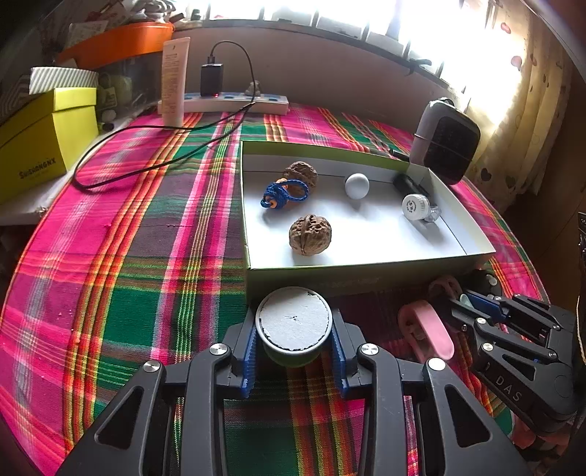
[INFO] camera depth of the surface at (290, 149): 206 mm
[INFO] front-most of the surface at (399, 155), the surface at (412, 383): The surface at (412, 383)
[INFO] closer to camera (the surface at (191, 177) vs the surface at (201, 222)): The surface at (201, 222)
